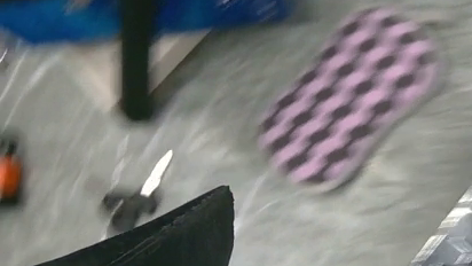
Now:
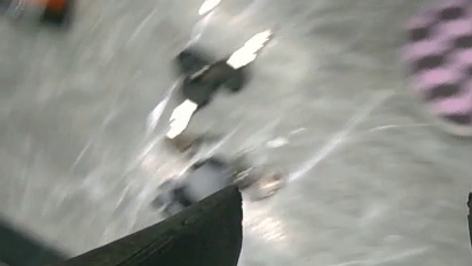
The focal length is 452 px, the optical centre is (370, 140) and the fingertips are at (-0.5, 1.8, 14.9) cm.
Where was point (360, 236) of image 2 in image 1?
out of view
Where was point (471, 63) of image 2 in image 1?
[310, 133]
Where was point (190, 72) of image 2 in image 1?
[116, 209]
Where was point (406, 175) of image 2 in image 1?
[294, 239]
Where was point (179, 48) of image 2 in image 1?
[104, 194]
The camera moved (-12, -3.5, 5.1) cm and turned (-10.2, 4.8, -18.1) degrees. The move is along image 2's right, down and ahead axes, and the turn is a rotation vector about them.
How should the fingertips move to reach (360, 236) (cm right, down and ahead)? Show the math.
Match in image 1: out of view, so can't triangulate
Depth ≈ 29.2 cm
Right of the camera = (x - centre x) × depth / focal length = (360 - 370) × 29.2 / 452 = -0.6 cm
Down from the camera = (y - centre y) × depth / focal length = (236 - 140) × 29.2 / 452 = 6.2 cm
Offset = (right, down, depth) - fingertips = (-0.6, 6.2, 29.2) - (-0.5, 1.8, 14.9) = (-0.1, 4.4, 14.3) cm
Between the fingers? no
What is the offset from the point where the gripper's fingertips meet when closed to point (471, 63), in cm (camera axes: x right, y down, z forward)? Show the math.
Match in image 1: (310, 133)
Lens distortion: small
With the camera's turn undone = (310, 133) rotated by (10.2, -4.8, 18.1) degrees = (288, 27)
Shift in x = 288 - 471 = -183 px
Pixels from centre = 288 - 370 = -82 px
Depth = (focal length × move right - pixels from centre × move ahead) / shift = (452 × (-12) - (-82) × 5.1) / (-183) = (-5424 - (-418.2)) / (-183) = -5005.8 / (-183) = 27.4 cm
Right of the camera = (x - centre x) × depth / focal length = (471 - 370) × 27.4 / 452 = 6.1 cm
Down from the camera = (y - centre y) × depth / focal length = (63 - 140) × 27.4 / 452 = -4.7 cm
Offset = (right, down, depth) - fingertips = (6.1, -4.7, 27.4) - (-0.5, 1.8, 14.9) = (6.6, -6.5, 12.5) cm
Between the fingers? no
